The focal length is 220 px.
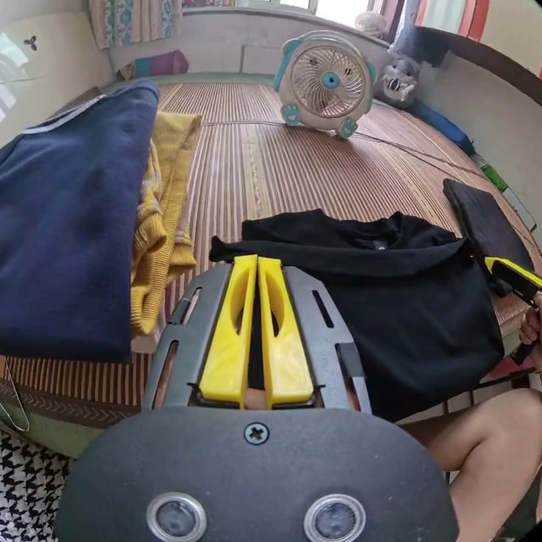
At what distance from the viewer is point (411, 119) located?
1.159 m

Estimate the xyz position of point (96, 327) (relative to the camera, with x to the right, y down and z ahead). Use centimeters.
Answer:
(-11.4, 3.7, 11.1)

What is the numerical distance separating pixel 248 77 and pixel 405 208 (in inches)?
55.50

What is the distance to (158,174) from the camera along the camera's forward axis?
0.226 meters

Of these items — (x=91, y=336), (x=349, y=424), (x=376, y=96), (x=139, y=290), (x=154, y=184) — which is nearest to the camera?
(x=349, y=424)

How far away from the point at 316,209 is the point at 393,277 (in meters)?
0.198

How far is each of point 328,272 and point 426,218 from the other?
1.318 ft

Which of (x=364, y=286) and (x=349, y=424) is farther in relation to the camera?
(x=364, y=286)

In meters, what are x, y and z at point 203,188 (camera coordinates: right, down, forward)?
(-0.139, -0.172, 0.417)

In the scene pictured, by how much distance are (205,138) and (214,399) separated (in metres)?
0.670

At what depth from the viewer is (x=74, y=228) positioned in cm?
13.4

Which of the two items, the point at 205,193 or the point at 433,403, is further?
the point at 205,193

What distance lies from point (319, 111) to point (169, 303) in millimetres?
735

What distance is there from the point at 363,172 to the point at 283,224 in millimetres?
369

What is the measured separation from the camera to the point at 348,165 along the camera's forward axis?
0.565 metres

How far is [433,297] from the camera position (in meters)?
0.366

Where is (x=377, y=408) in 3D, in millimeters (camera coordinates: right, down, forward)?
(161, 204, 262)

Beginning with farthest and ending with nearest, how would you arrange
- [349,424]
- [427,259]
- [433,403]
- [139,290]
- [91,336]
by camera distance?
1. [427,259]
2. [433,403]
3. [139,290]
4. [91,336]
5. [349,424]

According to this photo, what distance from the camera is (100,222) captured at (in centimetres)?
13.9

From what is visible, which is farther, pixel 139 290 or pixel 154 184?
pixel 154 184

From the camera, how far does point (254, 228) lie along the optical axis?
0.348m

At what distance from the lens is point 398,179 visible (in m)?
0.576

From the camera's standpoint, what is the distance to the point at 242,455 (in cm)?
4.2
